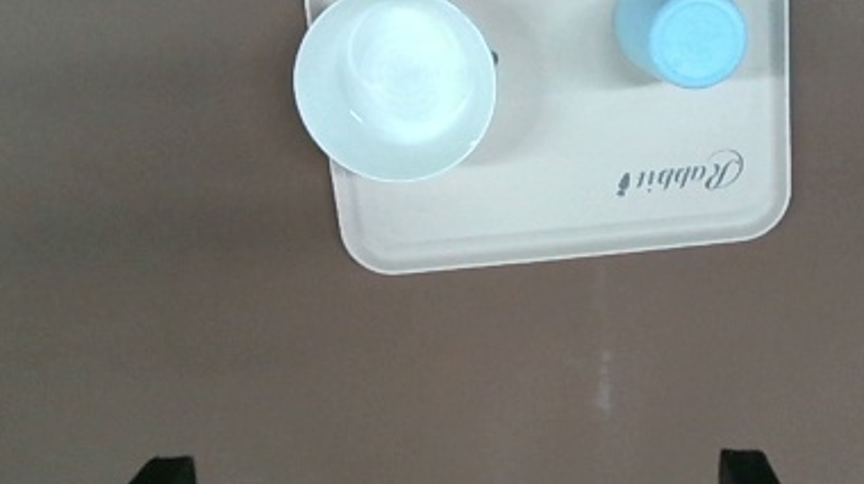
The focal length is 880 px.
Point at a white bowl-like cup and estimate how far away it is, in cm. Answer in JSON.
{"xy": [392, 64], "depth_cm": 55.9}
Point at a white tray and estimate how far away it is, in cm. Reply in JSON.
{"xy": [599, 160], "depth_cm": 59.7}
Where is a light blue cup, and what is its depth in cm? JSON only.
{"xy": [680, 30], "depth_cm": 48.8}
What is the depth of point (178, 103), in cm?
57.9
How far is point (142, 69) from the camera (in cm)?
57.2
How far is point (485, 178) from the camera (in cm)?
59.8
